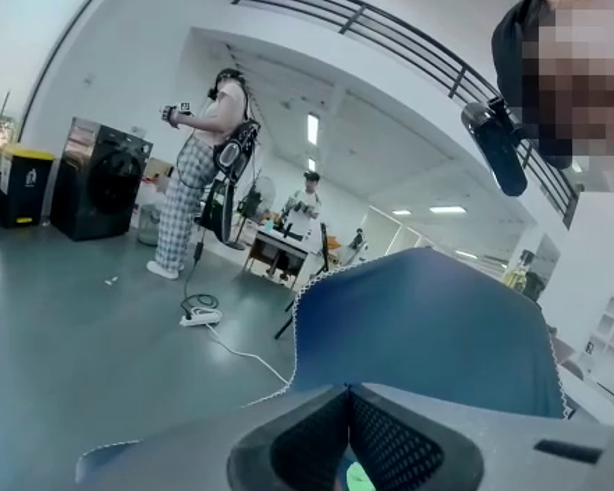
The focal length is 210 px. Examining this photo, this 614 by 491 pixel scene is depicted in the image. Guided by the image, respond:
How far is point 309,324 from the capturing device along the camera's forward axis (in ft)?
1.16

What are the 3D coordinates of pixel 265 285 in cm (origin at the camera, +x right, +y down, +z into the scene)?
(-43.5, 40.6, 213.4)

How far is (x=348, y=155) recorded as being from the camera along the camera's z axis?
177.89 inches

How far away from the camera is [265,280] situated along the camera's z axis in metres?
2.29

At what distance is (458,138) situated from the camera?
191.7cm

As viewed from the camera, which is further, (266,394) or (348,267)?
(266,394)

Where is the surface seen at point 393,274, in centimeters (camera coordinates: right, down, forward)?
(14.9, 4.8, 34.0)

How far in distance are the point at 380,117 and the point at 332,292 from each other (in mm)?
3204

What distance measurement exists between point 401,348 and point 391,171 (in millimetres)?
4544

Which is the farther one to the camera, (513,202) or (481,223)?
(481,223)

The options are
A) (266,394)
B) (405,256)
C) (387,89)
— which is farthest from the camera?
(387,89)

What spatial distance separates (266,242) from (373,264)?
80.30 inches

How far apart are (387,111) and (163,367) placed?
3346 mm

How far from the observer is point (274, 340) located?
1.22 meters

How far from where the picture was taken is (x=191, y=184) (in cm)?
131.6

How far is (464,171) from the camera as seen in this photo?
2.65 m

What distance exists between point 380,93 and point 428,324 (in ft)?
8.24

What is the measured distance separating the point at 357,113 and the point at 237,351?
3.36 meters

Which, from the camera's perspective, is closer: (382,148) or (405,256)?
(405,256)

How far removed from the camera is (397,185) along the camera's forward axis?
15.170 feet

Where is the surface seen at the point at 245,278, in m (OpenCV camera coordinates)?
(-0.625, 0.326, 2.105)

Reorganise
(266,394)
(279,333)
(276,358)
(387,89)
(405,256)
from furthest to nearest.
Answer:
1. (387,89)
2. (279,333)
3. (276,358)
4. (266,394)
5. (405,256)

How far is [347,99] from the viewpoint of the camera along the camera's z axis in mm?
2708
